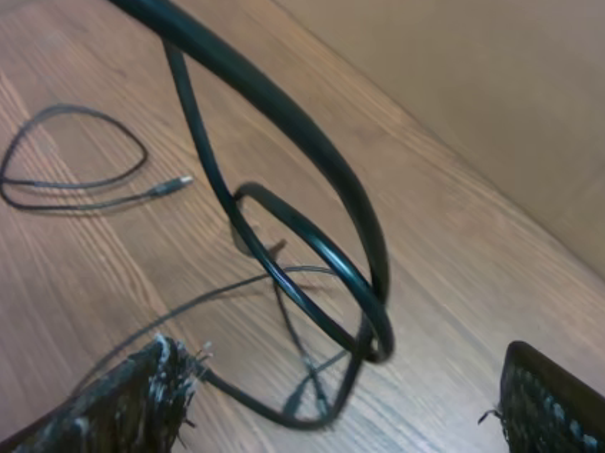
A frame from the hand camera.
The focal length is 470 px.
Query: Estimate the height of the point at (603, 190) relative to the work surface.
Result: about 10.1 cm
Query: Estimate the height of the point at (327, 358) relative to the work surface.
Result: about 0.0 cm
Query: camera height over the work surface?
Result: about 46.5 cm
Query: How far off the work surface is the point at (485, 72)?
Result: about 13.0 cm
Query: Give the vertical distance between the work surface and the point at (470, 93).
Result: about 9.4 cm
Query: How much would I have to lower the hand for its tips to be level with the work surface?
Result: about 36.6 cm
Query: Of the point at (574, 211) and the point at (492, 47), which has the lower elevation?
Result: the point at (574, 211)
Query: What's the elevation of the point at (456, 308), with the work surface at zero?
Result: about 0.0 cm
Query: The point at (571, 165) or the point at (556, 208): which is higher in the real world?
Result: the point at (571, 165)
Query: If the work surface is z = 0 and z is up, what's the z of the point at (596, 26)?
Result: about 23.6 cm
